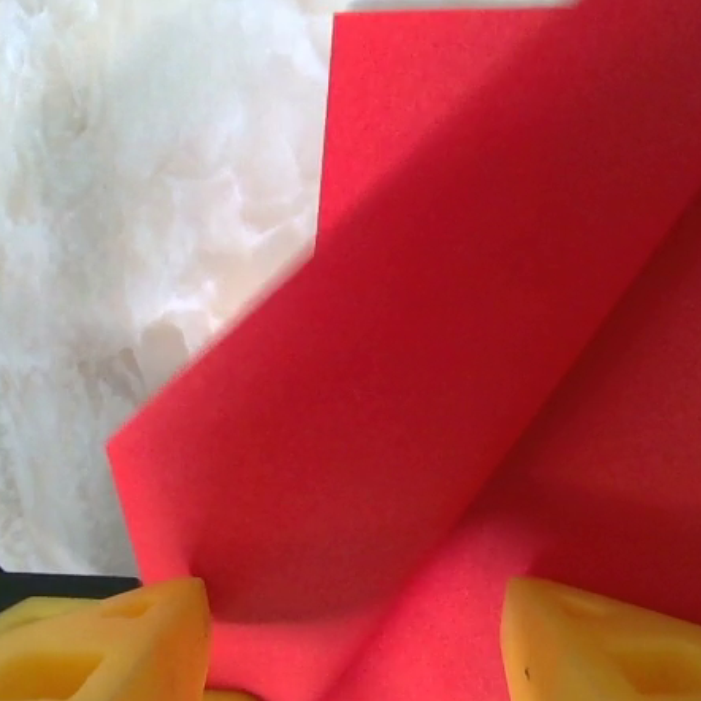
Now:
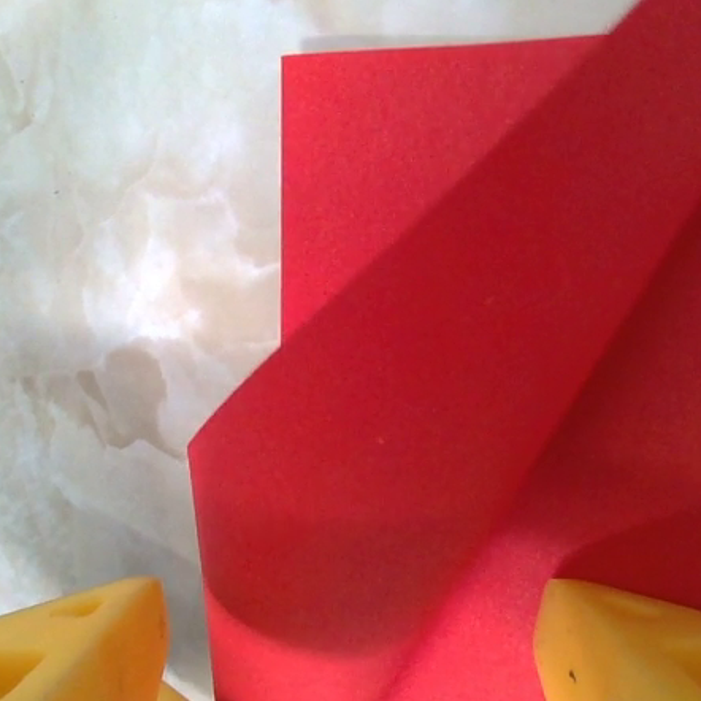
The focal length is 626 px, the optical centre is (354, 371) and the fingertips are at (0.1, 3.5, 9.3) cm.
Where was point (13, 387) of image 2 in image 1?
[71, 371]
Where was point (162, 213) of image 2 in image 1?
[183, 194]
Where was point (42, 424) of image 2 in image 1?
[93, 401]
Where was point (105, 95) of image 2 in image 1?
[140, 94]
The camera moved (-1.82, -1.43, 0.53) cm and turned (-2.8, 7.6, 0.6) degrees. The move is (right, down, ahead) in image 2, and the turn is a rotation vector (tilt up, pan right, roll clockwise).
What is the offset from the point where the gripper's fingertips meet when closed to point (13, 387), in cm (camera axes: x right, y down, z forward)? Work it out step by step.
Same point in image 1: (71, 371)
Lens distortion: small
Corrected for the turn = (71, 371) rotated by (2.8, -7.6, -0.6) degrees = (-37, 343)
Disparity in x = -37 - 13 = -50 px
Pixels from centre = -37 - 354 = -391 px
Depth = (focal length * move right - pixels from centre * move ahead) / disparity = (626 * (-1.82) - (-391) * 0.53) / (-50) = (-1139.32 - (-207.23)) / (-50) = -932.09 / (-50) = 18.6 cm
Right of the camera = (x - centre x) * depth / focal length = (13 - 354) * 18.6 / 626 = -10.1 cm
Down from the camera = (y - centre y) * depth / focal length = (387 - 371) * 18.6 / 626 = 0.5 cm
From the fingertips = (right, down, depth) - fingertips = (-10.1, 0.5, 18.6) - (0.1, 3.5, 9.3) = (-10.2, -3.0, 9.3) cm
Would closing now pinch that exact spot? no
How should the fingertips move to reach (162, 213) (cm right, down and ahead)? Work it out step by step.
Same point in image 1: (183, 194)
Lens distortion: small
Corrected for the turn = (183, 194) rotated by (2.8, -7.6, -0.6) degrees = (84, 153)
Disparity in x = 84 - 162 = -78 px
Pixels from centre = 84 - 354 = -270 px
Depth = (focal length * move right - pixels from centre * move ahead) / disparity = (626 * (-1.82) - (-270) * 0.53) / (-78) = (-1139.32 - (-143.1)) / (-78) = -996.22 / (-78) = 12.8 cm
Right of the camera = (x - centre x) * depth / focal length = (162 - 354) * 12.8 / 626 = -3.9 cm
Down from the camera = (y - centre y) * depth / focal length = (213 - 371) * 12.8 / 626 = -3.2 cm
From the fingertips = (right, down, depth) - fingertips = (-3.9, -3.2, 12.8) - (0.1, 3.5, 9.3) = (-4.0, -6.7, 3.5) cm
Would closing now pinch that exact spot? no
